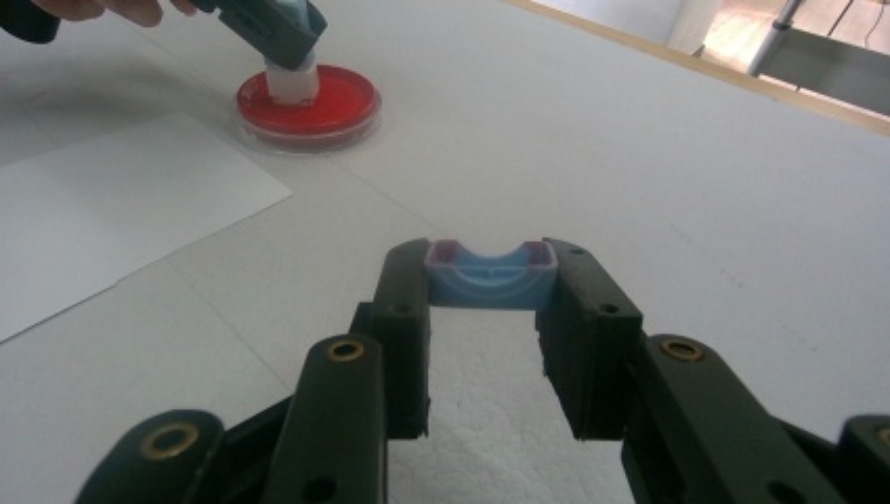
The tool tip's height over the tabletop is 5.6 centimetres.
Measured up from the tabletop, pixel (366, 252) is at 0.0 centimetres.
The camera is 13.9 centimetres above the tabletop.
